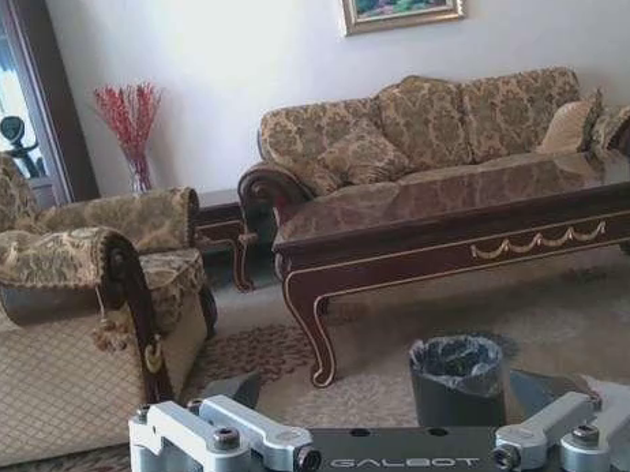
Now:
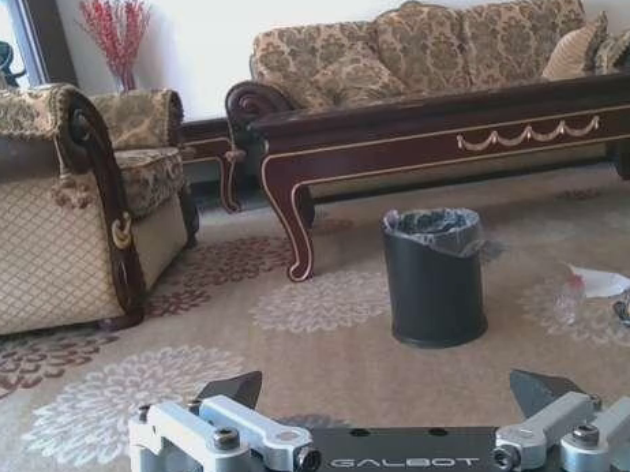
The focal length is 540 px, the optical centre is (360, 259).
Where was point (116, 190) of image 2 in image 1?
[147, 313]
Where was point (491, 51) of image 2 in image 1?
[491, 123]
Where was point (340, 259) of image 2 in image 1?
[360, 359]
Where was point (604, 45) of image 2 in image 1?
[600, 121]
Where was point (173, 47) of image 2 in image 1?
[183, 126]
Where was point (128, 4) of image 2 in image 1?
[140, 88]
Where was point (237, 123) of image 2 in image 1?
[249, 205]
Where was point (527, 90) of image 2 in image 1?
[535, 202]
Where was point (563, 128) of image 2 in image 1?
[572, 234]
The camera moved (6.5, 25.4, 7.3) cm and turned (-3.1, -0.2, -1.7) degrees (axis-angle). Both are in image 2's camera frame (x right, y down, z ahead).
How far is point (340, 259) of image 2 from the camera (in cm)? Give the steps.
Same point in image 1: (360, 359)
Lens distortion: small
Without the rotation = (360, 359) rotated by (3.1, 0.2, 1.7) degrees = (359, 329)
Parallax in y = 329 - 259 = 70 px
Pixels from centre = 329 - 259 = 70 px
Depth = (focal length * move down - pixels from centre * move ahead) / parallax = (540 * 25.4 - 70 * 7.3) / 70 = (13716 - 511) / 70 = 13205 / 70 = 188.6 cm
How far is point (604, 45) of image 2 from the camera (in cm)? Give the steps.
Same point in image 1: (600, 121)
Lens distortion: small
Without the rotation = (600, 121) rotated by (3.1, 0.2, 1.7) degrees = (610, 97)
Parallax in y = 97 - 45 = 52 px
Pixels from centre = 97 - 259 = -162 px
Depth = (focal length * move down - pixels from centre * move ahead) / parallax = (540 * 25.4 - (-162) * 7.3) / 52 = (13716 - (-1182.6)) / 52 = 14898.6 / 52 = 286.5 cm
